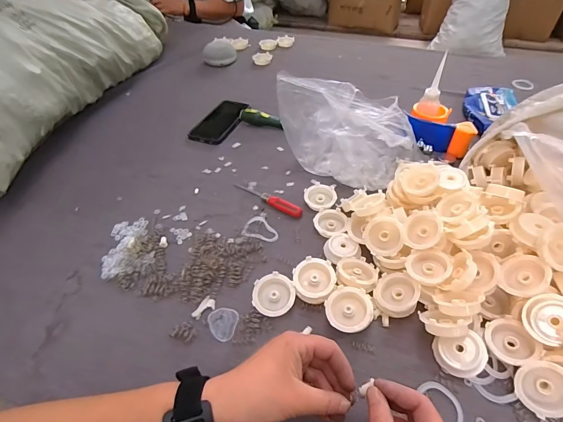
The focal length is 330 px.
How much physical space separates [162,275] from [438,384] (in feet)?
1.199

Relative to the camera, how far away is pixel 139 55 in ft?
2.941

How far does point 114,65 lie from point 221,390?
82.8cm

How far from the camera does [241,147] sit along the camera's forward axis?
692 mm

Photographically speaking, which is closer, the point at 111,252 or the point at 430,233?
the point at 430,233

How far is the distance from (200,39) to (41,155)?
893mm

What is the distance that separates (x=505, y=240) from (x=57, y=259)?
629 millimetres

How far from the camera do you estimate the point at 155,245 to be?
50.1 cm

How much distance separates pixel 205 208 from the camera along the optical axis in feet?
1.861

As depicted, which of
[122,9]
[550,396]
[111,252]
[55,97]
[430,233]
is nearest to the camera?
[550,396]

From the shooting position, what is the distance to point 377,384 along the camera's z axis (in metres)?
0.274

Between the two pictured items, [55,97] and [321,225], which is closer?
[321,225]

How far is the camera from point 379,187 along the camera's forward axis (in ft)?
1.856

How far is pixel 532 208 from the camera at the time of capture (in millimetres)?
436

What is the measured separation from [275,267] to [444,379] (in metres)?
0.249

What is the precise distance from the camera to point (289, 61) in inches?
39.41

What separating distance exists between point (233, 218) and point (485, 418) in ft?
1.350

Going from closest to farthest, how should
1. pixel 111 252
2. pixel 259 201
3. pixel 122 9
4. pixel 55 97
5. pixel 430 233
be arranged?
1. pixel 430 233
2. pixel 111 252
3. pixel 259 201
4. pixel 55 97
5. pixel 122 9

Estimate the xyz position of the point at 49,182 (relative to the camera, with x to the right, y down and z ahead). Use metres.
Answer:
(-0.400, -0.049, 0.587)

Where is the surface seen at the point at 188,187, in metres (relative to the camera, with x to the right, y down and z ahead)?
(-0.166, -0.043, 0.599)

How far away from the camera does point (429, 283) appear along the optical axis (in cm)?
39.4

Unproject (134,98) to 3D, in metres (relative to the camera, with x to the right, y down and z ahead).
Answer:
(-0.373, -0.288, 0.853)

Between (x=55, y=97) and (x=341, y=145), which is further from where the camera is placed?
(x=55, y=97)
